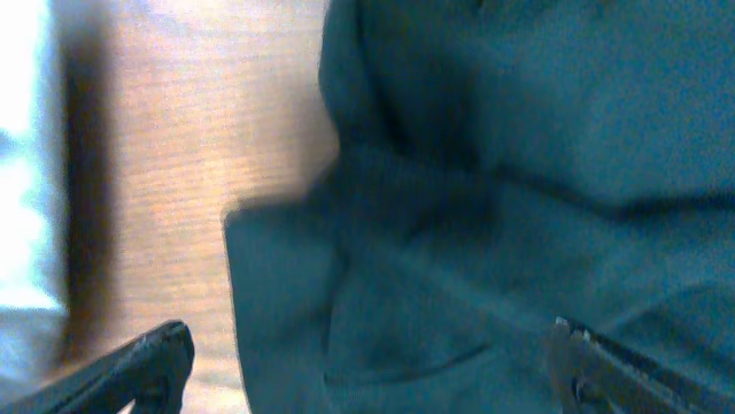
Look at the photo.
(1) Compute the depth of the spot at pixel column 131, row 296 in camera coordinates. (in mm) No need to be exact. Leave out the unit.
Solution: 218
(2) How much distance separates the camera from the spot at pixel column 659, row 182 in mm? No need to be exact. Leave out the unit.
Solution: 198
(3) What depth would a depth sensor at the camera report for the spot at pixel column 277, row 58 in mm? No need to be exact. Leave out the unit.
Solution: 226
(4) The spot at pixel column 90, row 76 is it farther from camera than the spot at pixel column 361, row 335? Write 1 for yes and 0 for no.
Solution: 1
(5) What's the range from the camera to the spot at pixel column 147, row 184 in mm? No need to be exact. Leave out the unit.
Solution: 224
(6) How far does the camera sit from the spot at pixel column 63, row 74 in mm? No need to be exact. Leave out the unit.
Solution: 238
